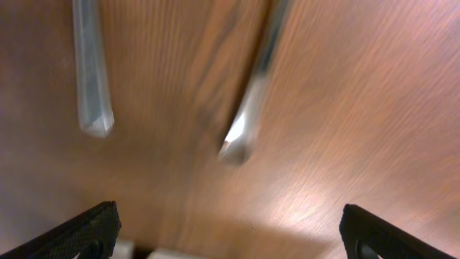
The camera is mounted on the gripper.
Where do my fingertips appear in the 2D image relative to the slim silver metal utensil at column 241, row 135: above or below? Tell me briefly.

In the 2D image, the fingertips are below the slim silver metal utensil at column 241, row 135.

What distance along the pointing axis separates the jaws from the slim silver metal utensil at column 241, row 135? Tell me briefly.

About 2.7 inches along the axis.

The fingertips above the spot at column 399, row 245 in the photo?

Yes.

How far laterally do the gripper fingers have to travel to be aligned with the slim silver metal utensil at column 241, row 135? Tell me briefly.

It's 0.4 inches right.

